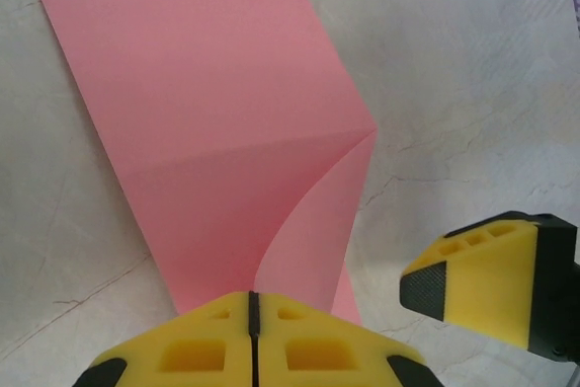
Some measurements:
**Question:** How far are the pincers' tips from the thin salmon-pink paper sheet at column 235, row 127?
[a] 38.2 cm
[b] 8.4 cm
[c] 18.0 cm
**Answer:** [b] 8.4 cm

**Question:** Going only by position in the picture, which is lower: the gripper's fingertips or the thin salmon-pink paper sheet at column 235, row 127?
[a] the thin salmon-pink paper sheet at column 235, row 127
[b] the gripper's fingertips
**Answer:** [b] the gripper's fingertips

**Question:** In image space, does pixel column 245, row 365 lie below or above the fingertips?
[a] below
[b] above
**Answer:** [a] below

